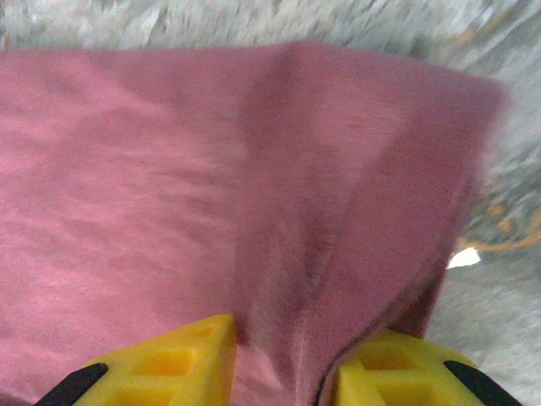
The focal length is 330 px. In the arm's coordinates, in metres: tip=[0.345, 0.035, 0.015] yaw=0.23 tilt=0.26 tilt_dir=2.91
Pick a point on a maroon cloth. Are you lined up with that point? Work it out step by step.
Maroon cloth: at (281, 186)
Going straight down, the gripper lands at: (275, 328)
Offset right in the picture: about 0.003 m
Offset up in the picture: about 0.042 m
Picture right, in the arm's axes = (cos(yaw), sin(yaw)) = (cos(0.23), sin(0.23)) = (0.974, 0.228)
Picture up, in the arm's axes = (-sin(yaw), cos(yaw)) = (-0.228, 0.974)
Move = offset right * picture right + offset up * picture up = 0.003 * (0.974, 0.228) + 0.042 * (-0.228, 0.974) = (-0.007, 0.042) m
New position = tip + move = (0.345, 0.035) + (-0.007, 0.042) = (0.338, 0.077) m
Length of the move = sqrt((-0.007)^2 + 0.042^2) = 0.043 m
Lined up (within 0.02 m)? 0.043 >= 0.02, so no
